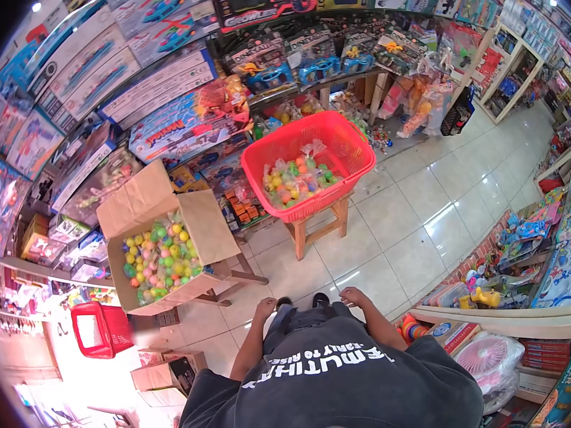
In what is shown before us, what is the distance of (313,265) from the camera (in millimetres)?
1430

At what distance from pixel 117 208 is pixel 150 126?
1.135ft

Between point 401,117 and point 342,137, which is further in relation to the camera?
point 401,117

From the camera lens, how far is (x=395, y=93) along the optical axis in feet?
3.711

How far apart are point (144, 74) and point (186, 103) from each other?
180 millimetres

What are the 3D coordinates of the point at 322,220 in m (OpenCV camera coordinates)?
(0.256, 0.047, 1.506)

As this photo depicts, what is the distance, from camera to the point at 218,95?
22.26 inches

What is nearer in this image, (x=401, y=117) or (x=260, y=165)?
(x=260, y=165)

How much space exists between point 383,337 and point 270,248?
1.126 meters

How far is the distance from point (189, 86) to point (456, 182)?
2.078 m

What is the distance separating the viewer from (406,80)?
103.4cm

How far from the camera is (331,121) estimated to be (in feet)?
2.458

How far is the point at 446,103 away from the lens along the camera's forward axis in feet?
3.414

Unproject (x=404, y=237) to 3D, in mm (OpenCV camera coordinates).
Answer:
(854, 168, 1411)

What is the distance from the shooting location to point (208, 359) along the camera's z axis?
127.2 centimetres

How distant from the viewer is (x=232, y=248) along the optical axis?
65.4 cm

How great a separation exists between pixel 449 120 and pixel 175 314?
2611 millimetres

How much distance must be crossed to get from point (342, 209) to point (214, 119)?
2.290 feet

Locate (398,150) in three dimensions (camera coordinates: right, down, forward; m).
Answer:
(0.926, -0.531, 1.589)

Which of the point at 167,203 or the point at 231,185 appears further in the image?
the point at 231,185

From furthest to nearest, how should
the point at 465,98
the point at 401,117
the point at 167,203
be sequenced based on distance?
the point at 401,117
the point at 465,98
the point at 167,203

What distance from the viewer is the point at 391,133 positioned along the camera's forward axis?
158.2 centimetres

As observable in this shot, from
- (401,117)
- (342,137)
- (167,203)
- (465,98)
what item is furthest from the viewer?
(401,117)
